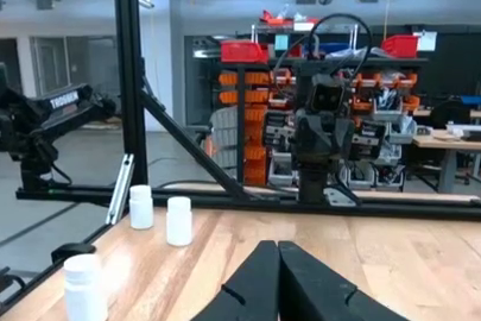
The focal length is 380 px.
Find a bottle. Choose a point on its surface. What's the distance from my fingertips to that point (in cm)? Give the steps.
Where the fingertips would meet: at (273, 255), depth ≈ 10.9 cm
Bottle: at (86, 296), depth ≈ 39.5 cm
Ahead = object depth - fingertip depth = 39.5 - 10.9 = 28.6 cm
Right of the fingertips ≈ -16.5 cm
Down from the fingertips ≈ 9.1 cm
Straight-line distance = √(ahead² + right² + down²) = √(28.6² + (-16.5)² + 9.1²) = 34.2 cm
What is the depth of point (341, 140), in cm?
58.1
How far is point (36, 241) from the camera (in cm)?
244.7
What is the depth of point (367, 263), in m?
0.558
